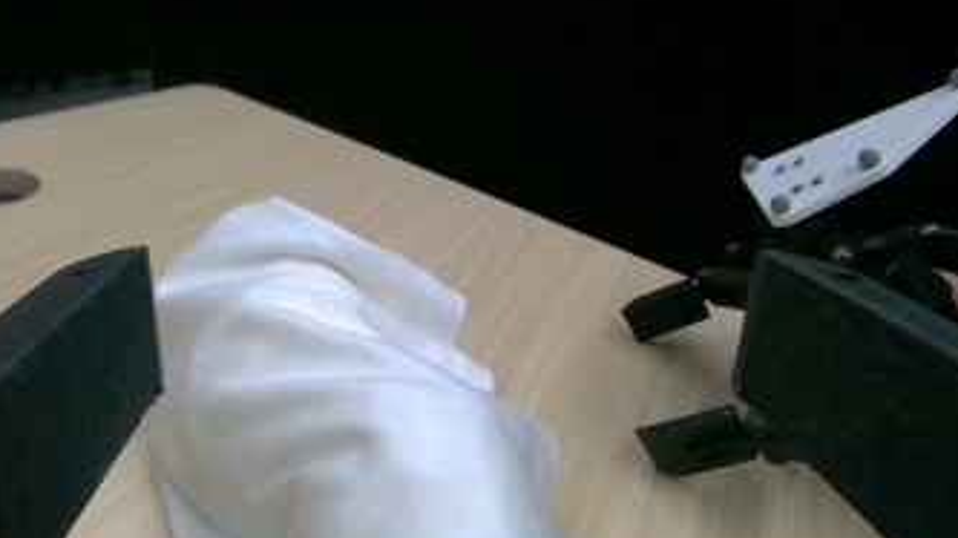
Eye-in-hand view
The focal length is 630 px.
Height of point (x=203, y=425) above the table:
44 mm.
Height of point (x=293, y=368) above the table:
69 mm.
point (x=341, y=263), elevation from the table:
70 mm.
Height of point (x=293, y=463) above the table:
62 mm.
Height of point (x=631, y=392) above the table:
0 mm.
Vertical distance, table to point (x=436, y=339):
46 mm.
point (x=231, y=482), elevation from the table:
38 mm.
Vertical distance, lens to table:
198 mm.
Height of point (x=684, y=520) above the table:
0 mm.
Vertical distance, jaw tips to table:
138 mm.
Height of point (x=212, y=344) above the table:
59 mm.
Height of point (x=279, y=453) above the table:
59 mm.
